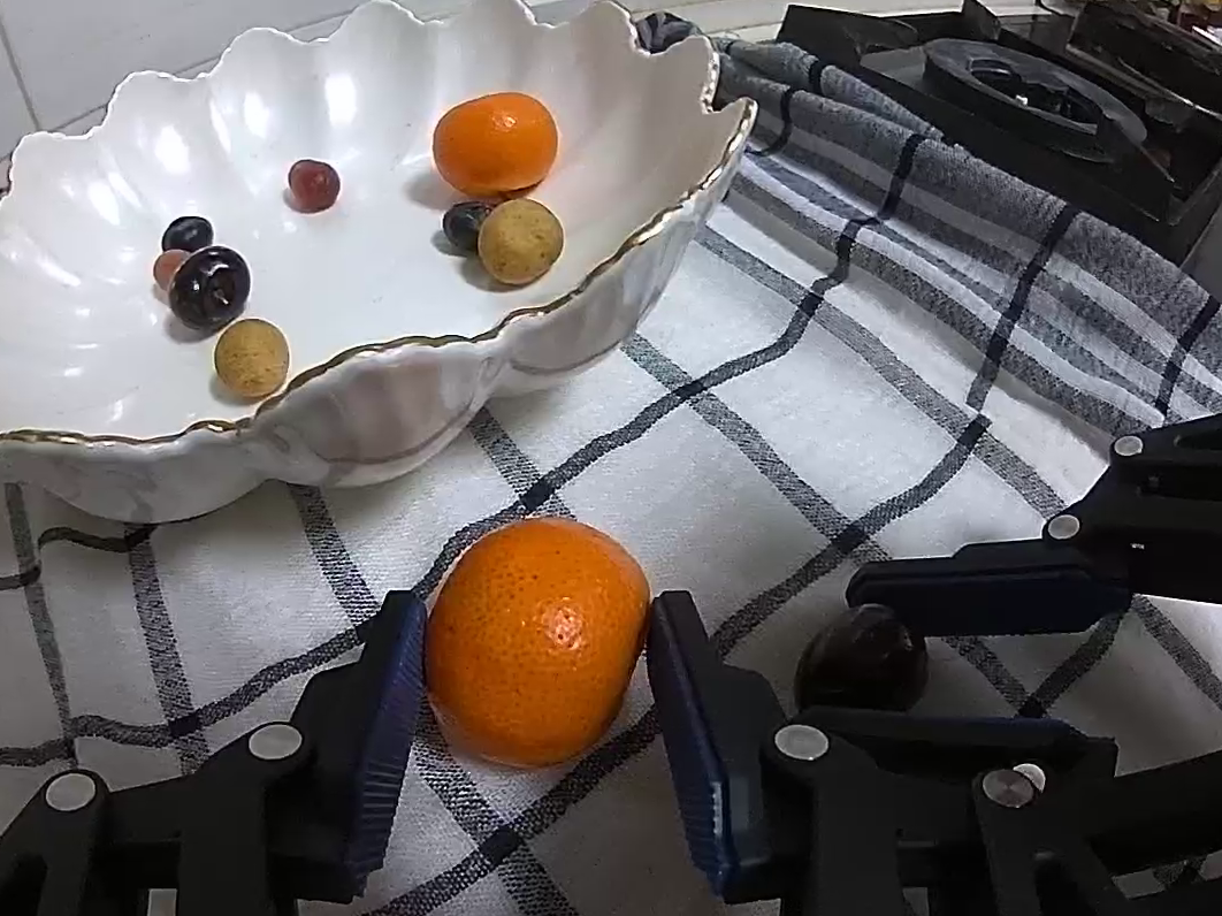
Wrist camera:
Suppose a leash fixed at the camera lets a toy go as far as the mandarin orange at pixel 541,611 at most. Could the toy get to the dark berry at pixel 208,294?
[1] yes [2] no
2
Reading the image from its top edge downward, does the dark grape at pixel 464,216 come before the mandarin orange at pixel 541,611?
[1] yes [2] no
1
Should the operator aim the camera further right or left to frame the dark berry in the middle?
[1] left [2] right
1
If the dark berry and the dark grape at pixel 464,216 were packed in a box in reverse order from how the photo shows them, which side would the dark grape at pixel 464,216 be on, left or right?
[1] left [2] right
1
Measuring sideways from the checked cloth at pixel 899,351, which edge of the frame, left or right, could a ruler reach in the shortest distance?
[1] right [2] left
1
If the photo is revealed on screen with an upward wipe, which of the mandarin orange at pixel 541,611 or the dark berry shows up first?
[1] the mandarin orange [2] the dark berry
1
